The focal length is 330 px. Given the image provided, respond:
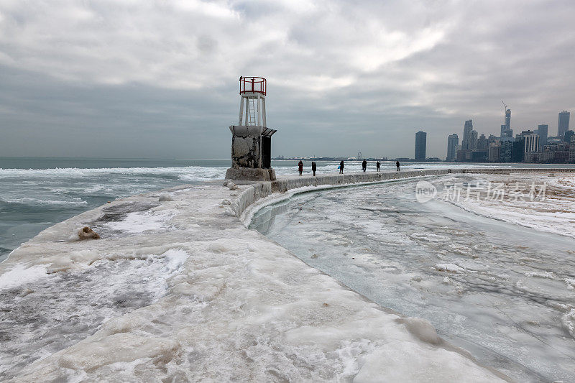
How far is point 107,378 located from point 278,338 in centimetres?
95

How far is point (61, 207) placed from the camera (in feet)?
45.5

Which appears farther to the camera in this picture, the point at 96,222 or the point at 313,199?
the point at 313,199

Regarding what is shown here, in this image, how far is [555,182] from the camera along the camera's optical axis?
1078 inches

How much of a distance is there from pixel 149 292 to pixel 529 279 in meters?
4.89

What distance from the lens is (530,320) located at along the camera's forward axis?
132 inches

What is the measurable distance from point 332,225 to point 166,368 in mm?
7158

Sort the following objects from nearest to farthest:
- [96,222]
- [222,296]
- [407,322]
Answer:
1. [407,322]
2. [222,296]
3. [96,222]

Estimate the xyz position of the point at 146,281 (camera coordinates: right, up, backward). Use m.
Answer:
(-1.34, -0.86, -3.15)

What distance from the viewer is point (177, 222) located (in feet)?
19.0

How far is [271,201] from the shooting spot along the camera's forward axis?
13766mm

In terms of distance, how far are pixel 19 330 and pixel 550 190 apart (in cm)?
2507

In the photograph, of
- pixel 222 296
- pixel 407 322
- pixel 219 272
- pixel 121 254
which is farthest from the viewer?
pixel 121 254

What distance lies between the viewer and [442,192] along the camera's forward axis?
62.3 ft

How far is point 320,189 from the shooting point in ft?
67.4

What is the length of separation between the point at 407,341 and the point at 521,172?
210 feet

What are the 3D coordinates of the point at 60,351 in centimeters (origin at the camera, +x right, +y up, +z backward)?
(-132, -93, -191)

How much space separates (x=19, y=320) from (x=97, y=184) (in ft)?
90.2

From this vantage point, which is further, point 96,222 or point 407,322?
point 96,222

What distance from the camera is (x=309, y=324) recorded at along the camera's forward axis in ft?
7.40

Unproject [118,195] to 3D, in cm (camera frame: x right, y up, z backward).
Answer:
(-966, -25, -1878)

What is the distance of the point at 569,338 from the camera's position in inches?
118

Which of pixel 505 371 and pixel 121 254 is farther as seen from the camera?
pixel 121 254
